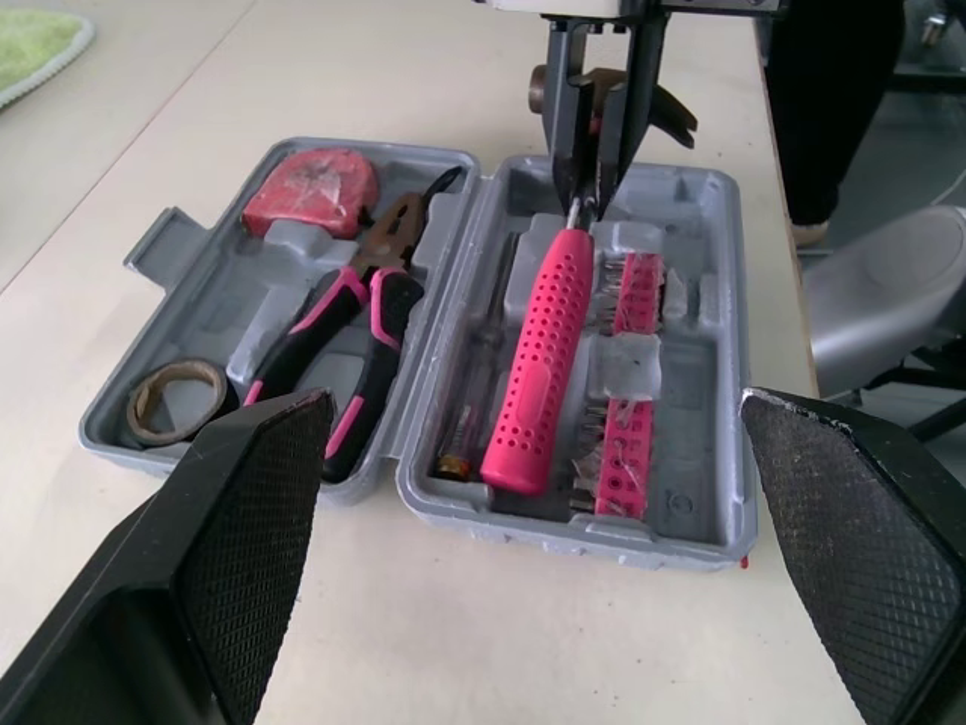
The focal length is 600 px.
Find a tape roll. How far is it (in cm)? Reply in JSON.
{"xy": [175, 399], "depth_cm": 24.6}
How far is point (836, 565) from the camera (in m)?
0.07
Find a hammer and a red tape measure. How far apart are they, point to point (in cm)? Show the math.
Hammer: at (542, 355), depth ~ 21.8 cm
Red tape measure: at (310, 188), depth ~ 30.2 cm
Difference across the image ~ 13.9 cm
Depth difference = 30.2 - 21.8 = 8.4 cm
Total distance = sqrt(difference across the image**2 + depth difference**2) = sqrt(13.9**2 + 8.4**2) = 16.2 cm
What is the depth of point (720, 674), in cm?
18.6
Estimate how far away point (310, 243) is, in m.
0.28
